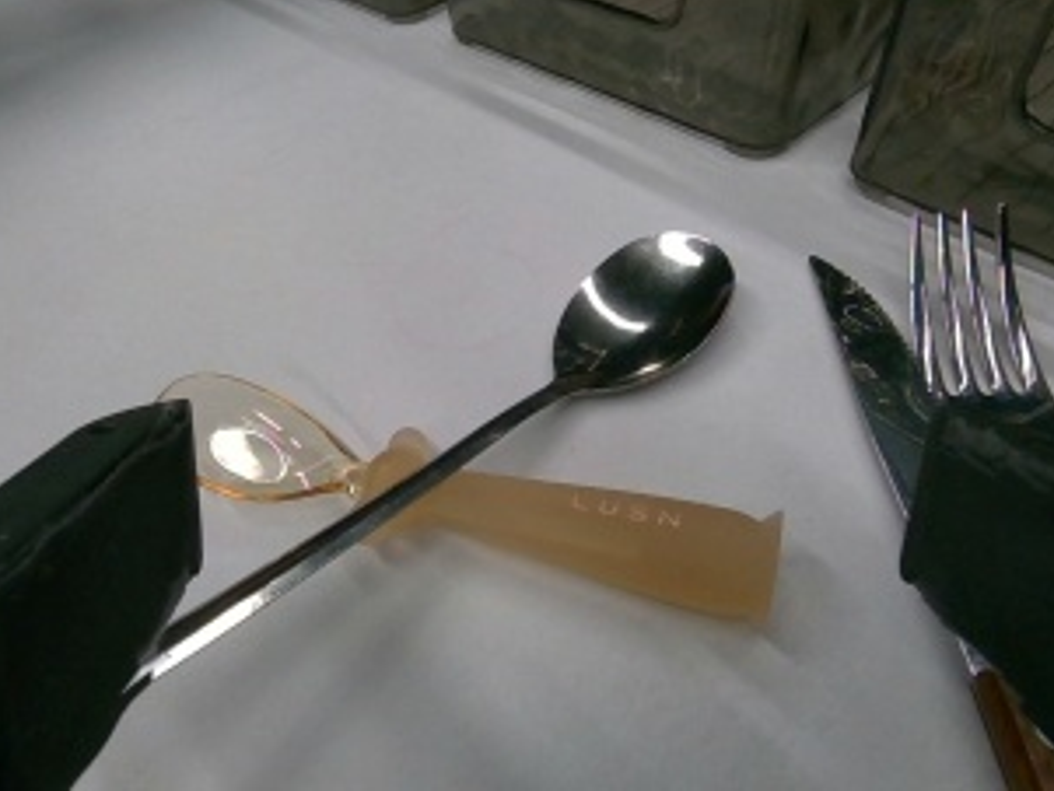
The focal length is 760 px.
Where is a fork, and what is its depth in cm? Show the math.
Pixel: (985, 372)
Endpoints: (915, 352), (1023, 321)
Span in the image = √((1023 - 915)² + (352 - 321)²) = 112 px
Physical span ≈ 2.5 cm
Depth = focal length · physical span / span in the image = 760 · 2.5 / 112 = 17.0 cm
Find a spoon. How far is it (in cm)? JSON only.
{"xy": [646, 309], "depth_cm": 17.7}
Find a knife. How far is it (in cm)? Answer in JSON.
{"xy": [891, 397], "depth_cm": 15.8}
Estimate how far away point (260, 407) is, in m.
0.182
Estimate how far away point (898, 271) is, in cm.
18.5
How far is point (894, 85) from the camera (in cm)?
18.3
